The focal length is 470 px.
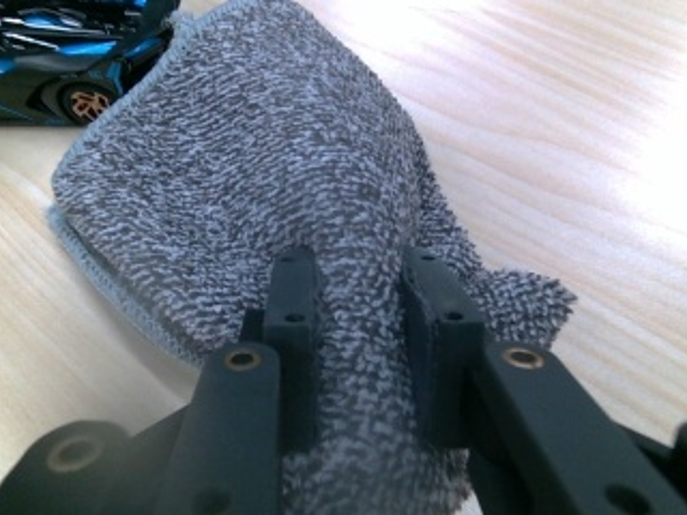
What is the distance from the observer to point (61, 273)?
0.145 meters

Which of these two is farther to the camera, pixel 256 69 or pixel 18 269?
pixel 18 269

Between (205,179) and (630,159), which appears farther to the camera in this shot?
(630,159)

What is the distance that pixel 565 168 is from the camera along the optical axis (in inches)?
6.92

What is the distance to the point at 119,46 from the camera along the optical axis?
6.20 inches

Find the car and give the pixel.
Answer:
(18,61)

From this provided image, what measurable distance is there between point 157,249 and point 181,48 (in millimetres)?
65

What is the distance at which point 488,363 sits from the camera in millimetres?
67

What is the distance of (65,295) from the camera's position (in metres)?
0.142

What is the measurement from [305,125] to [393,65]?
4.21 inches

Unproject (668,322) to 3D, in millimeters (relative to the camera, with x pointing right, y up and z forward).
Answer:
(99, -20, 149)

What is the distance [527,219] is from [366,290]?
0.100m

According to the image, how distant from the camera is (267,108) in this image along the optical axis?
0.113 metres

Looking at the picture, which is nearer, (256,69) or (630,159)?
(256,69)

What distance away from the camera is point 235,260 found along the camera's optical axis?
0.312ft

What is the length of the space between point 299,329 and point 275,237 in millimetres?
33

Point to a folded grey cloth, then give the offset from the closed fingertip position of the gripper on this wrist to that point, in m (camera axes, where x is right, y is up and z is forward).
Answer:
[256, 159], offset (-0.021, 0.029, -0.007)

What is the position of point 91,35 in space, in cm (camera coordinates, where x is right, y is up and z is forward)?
(-9.1, 8.0, 16.1)

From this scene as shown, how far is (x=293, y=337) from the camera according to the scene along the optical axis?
0.068 m
